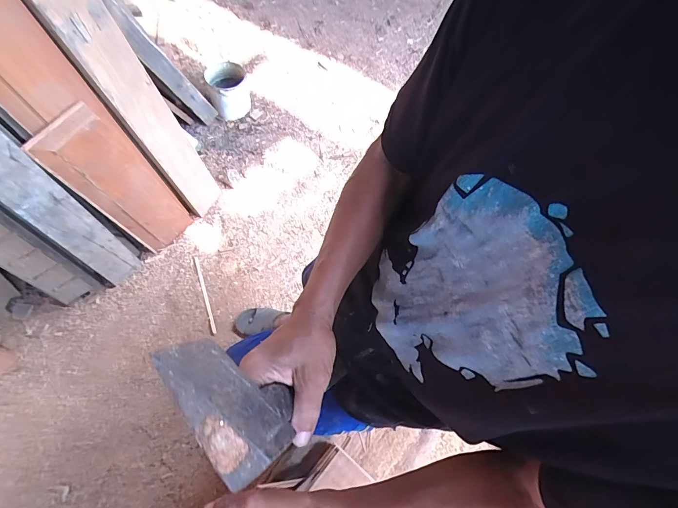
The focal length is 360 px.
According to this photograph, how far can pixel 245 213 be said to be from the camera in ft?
4.763

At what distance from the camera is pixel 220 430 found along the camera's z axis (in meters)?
0.236

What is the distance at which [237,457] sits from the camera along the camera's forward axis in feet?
0.767

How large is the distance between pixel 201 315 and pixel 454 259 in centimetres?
116.0

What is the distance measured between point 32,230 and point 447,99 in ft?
3.942

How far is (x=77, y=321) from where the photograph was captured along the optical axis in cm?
123.0

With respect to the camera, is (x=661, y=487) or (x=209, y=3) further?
(x=209, y=3)

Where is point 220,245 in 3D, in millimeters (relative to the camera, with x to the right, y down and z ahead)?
(-460, -33, 1408)

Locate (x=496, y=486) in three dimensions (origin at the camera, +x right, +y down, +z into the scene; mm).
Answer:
(150, 222, 345)

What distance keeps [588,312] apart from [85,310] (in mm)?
1456

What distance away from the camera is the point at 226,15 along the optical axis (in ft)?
6.338

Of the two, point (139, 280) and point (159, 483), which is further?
point (139, 280)

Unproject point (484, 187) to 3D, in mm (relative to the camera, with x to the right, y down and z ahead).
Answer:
(102, -47, 254)

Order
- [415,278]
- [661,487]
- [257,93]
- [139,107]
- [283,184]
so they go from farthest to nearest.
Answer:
[257,93] > [283,184] > [139,107] > [415,278] > [661,487]

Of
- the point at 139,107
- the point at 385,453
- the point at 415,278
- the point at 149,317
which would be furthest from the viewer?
the point at 149,317

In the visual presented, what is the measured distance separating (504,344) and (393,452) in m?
0.423

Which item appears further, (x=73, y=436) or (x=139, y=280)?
(x=139, y=280)

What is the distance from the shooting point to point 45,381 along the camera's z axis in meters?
1.152

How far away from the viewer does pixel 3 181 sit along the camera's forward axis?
850mm

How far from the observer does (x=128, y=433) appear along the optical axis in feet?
3.684

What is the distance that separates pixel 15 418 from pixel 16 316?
13.54 inches

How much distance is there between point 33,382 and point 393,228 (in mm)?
1340

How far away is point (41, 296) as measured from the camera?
4.143 ft
